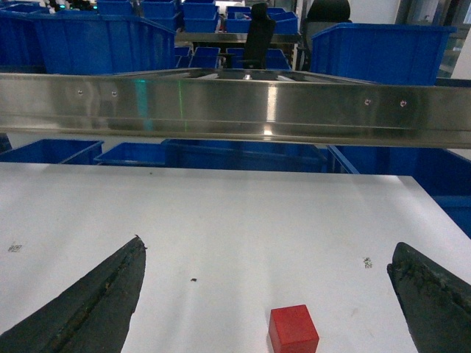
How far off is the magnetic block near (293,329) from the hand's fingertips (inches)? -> Around 8 in
